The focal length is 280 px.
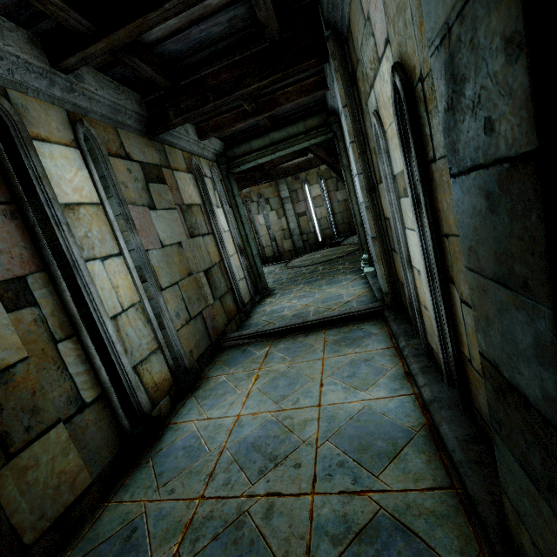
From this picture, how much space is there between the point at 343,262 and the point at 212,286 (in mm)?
5397

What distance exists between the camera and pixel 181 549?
1.92 metres

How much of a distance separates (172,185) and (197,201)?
2.70ft

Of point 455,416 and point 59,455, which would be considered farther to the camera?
point 59,455

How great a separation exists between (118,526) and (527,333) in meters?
3.06

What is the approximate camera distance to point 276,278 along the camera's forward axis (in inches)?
399

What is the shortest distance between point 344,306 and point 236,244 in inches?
126

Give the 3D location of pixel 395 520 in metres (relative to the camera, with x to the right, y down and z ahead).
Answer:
(0.72, 1.49, 1.72)

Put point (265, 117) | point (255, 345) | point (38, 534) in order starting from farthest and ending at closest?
point (265, 117) → point (255, 345) → point (38, 534)

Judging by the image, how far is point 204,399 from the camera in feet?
12.1

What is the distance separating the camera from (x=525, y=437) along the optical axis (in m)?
0.93

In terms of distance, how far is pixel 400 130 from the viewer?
6.65ft

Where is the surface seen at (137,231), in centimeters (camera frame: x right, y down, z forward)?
(-190, -64, 375)

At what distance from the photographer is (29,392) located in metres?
2.22

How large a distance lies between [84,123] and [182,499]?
412 centimetres

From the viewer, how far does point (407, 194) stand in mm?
2389

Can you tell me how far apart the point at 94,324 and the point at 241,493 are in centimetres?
217

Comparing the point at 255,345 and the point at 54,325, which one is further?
the point at 255,345

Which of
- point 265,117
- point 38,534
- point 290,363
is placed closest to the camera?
point 38,534

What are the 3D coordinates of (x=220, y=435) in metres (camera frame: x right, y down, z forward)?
(-0.61, 1.64, 2.92)

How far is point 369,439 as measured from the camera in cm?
234

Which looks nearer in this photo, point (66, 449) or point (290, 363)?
point (66, 449)

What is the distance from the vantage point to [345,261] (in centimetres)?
953
